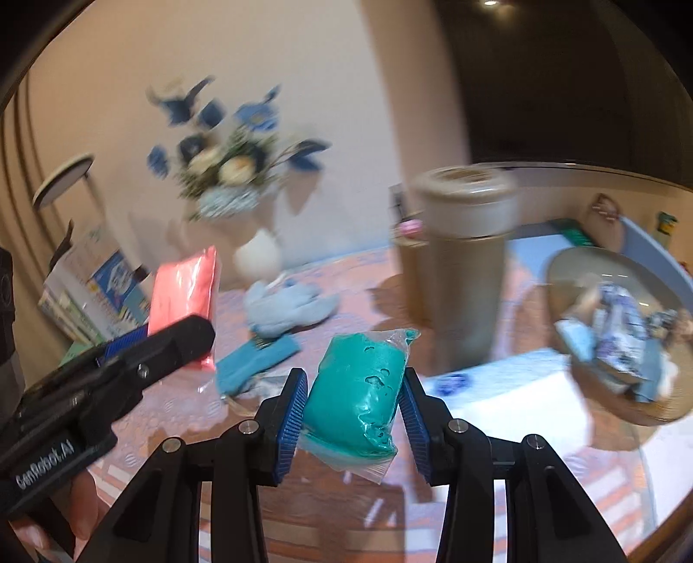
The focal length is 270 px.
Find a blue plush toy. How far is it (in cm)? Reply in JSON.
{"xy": [294, 305], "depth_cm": 37.2}
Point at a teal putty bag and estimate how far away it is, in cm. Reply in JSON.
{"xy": [350, 411], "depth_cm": 9.2}
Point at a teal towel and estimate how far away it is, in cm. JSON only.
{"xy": [246, 360], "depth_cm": 35.5}
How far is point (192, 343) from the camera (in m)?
0.10
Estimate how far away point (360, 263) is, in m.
0.47
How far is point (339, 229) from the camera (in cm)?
50.1
